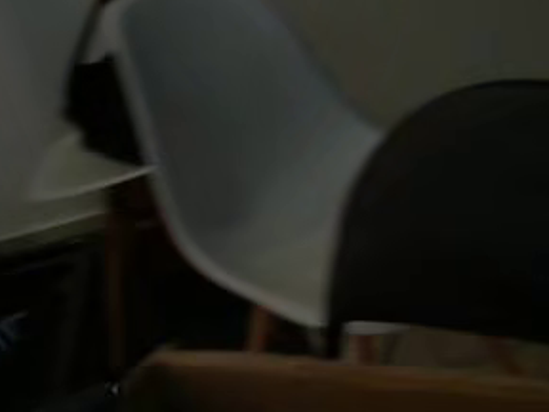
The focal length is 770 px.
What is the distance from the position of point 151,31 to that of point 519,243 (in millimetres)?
689

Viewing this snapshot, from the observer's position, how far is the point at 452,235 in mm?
538

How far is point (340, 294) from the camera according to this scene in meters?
0.599

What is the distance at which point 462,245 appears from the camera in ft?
1.751

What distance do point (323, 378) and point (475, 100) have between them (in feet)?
0.710

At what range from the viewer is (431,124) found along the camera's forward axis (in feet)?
1.820

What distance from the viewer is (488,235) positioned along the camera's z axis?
52.2cm

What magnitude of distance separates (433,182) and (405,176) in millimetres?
23

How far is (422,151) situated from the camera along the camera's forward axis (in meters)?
0.554

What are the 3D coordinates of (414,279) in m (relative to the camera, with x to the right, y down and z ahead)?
(0.102, 0.054, 0.558)

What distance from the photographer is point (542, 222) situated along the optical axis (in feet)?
1.633

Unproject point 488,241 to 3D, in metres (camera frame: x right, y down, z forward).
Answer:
(0.145, 0.024, 0.522)

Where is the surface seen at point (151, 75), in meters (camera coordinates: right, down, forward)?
(-0.160, -0.168, 1.035)

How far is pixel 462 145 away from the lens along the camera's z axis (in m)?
0.536

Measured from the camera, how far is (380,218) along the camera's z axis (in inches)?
22.59
